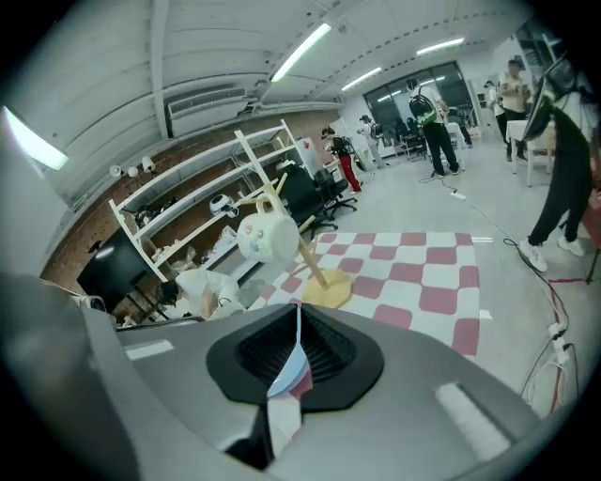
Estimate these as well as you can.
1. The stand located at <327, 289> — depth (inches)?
15.8 in.
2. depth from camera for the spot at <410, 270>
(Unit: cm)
31.6 cm.
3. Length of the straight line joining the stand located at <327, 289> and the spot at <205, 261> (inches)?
78.5 in.
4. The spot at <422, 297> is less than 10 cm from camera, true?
No.
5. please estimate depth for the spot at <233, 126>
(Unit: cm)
227.9 cm.
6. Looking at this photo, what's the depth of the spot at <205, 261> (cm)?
177.1 cm.
